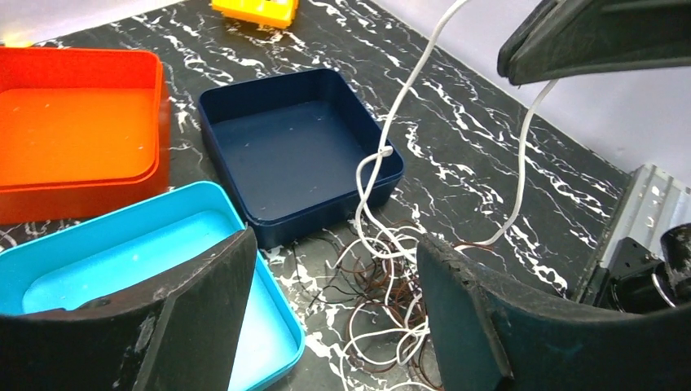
Is pixel (166,133) nearer to the camera than pixel (642,99), or the other way round?
Answer:
pixel (166,133)
Depth of pixel (337,105) from the viewer?
Answer:
19.0 in
What's the z-distance of pixel (534,66) from the camera?
Answer:
5.5 in
Find the real distance, not the image one, between pixel (644,273) and pixel (21,312).
Answer:
24.0 in
What is the distance between the camera and pixel (21,312)?
Answer:
11.3 in
